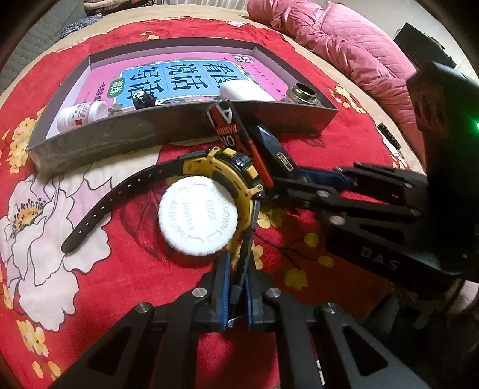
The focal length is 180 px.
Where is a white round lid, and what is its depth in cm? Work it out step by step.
Pixel: (197, 212)
Edges: (160, 203), (235, 228)
Apparent span = √((235 - 160)² + (228 - 203)²) = 79 px
Real span ≈ 4.6 cm
Distance from the camera = focal length · real span / apparent span = 180 · 4.6 / 79 = 10.5 cm
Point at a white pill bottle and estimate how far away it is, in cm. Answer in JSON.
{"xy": [97, 111], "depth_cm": 9.6}
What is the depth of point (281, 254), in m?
0.121
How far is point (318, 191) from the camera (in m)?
0.108
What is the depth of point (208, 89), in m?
0.167
